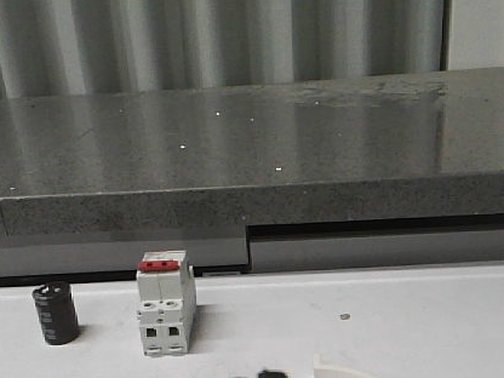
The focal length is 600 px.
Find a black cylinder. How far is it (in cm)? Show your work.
Position in the image: (52, 297)
Edges: (49, 282), (64, 343)
Apparent size = sqrt((64 - 49)**2 + (343 - 282)**2) = 63 px
Actual size ~ 5.3 cm
Depth = focal length * actual size / apparent size = 600 * 5.3 / 63 = 50.5 cm
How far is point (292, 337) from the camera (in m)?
0.490
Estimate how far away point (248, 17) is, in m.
1.067
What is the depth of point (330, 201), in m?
0.549
